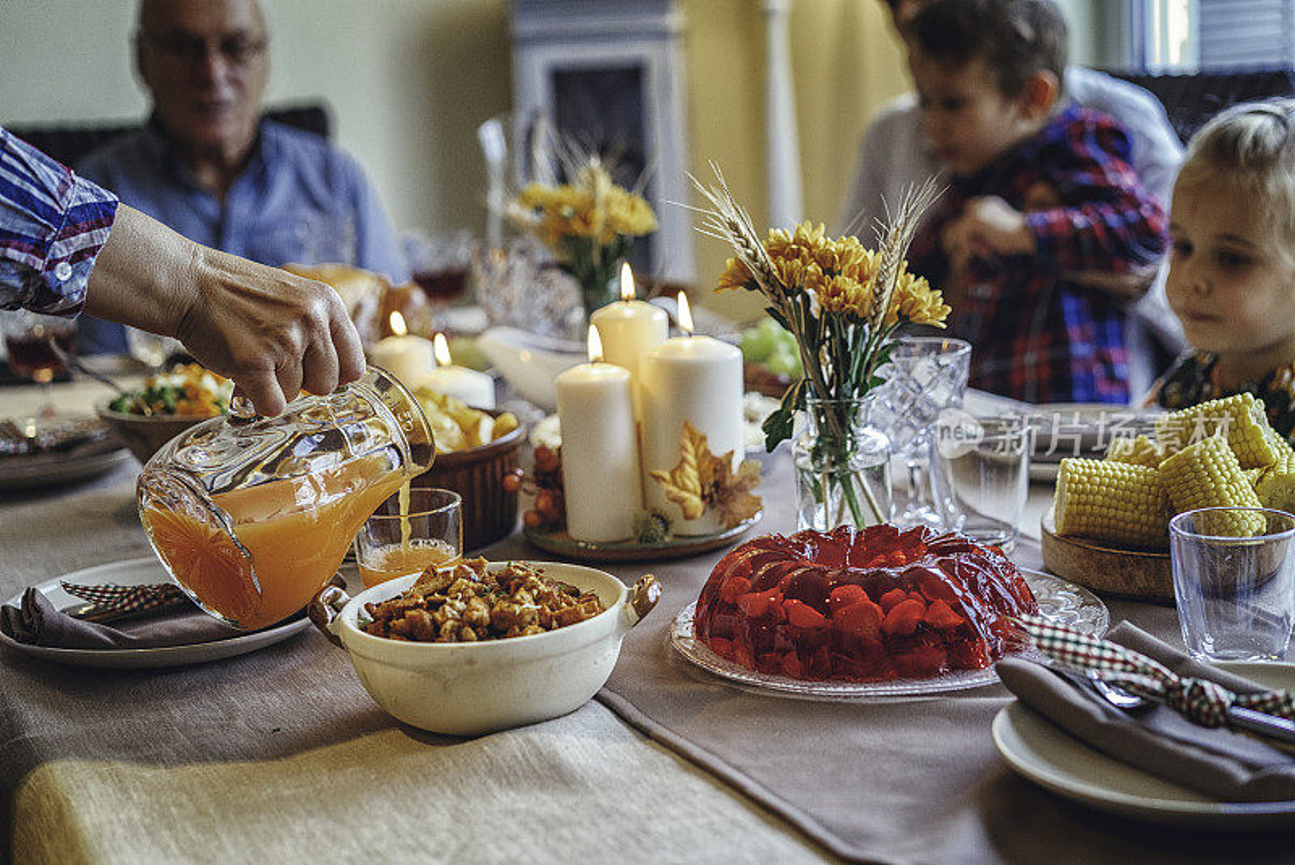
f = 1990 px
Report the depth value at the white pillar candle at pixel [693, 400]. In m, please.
Approximately 1.60 m.
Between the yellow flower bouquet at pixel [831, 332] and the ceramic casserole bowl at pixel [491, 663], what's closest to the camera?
The ceramic casserole bowl.
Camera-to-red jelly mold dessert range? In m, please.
Approximately 1.29 m.
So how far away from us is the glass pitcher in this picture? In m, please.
Approximately 1.33 m.
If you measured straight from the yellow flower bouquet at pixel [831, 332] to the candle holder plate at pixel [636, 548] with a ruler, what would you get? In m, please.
Approximately 0.24 m.
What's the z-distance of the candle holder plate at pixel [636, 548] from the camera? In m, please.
Approximately 1.59 m.
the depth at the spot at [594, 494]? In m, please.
Approximately 1.61 m.
